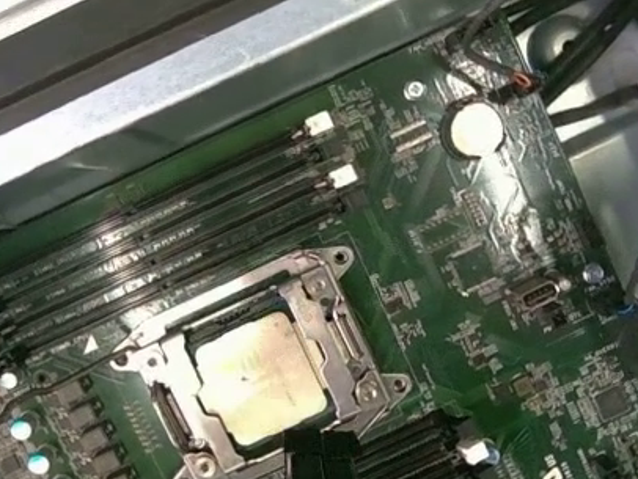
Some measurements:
Tell me the distance from the camera to the green motherboard @ 473,242. Use centimeters.
25.0 cm

Length of the straight line joining pixel 343,118 and the metal-framed socket @ 332,289, in centimeters?
6.6 cm

